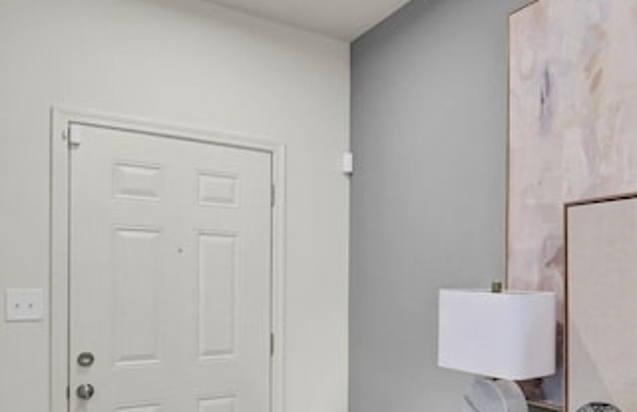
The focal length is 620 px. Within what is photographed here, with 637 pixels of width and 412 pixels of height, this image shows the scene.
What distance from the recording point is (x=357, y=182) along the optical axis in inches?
129

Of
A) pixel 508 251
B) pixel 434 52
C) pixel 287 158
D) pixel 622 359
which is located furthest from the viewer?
pixel 287 158

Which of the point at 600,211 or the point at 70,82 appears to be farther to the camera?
the point at 70,82

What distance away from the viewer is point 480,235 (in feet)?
7.61

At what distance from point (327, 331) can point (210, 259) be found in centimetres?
70

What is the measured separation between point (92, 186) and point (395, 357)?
1.47 m

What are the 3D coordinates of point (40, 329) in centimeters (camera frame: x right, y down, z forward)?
(-107, 50, 265)

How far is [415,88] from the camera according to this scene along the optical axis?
282cm

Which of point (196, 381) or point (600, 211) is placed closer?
point (600, 211)

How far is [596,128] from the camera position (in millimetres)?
1825

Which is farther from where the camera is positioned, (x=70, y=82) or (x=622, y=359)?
(x=70, y=82)

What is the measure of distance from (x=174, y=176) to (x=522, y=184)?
157 centimetres

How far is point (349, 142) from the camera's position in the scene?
11.0 feet

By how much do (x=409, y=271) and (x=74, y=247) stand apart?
138 cm

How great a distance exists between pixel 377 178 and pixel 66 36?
1.41 meters

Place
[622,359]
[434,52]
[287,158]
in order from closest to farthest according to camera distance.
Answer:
[622,359], [434,52], [287,158]

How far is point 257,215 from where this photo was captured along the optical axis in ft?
10.1

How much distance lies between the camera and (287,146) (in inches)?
126

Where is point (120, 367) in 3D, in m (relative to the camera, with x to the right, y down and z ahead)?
(-0.82, 0.69, 2.77)

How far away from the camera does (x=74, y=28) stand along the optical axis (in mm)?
2853

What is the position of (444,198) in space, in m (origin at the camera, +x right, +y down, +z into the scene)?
(0.53, -0.03, 2.55)

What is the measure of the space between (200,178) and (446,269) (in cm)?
121

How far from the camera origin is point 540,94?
2.05 metres
